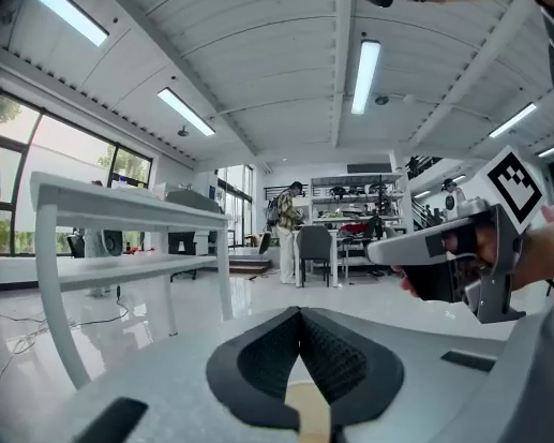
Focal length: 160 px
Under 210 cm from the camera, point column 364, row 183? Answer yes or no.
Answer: No.
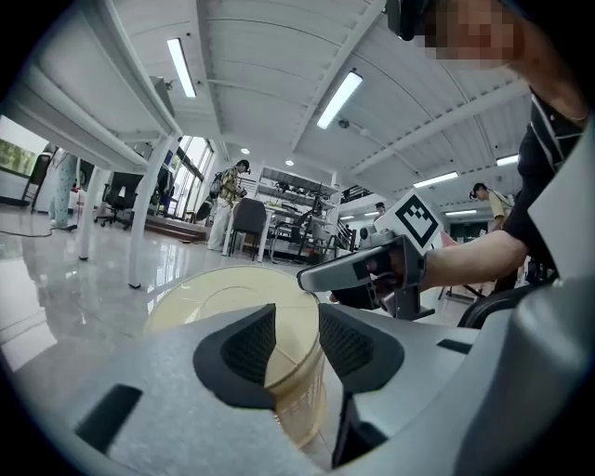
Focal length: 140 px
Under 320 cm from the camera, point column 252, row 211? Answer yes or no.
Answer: Yes.
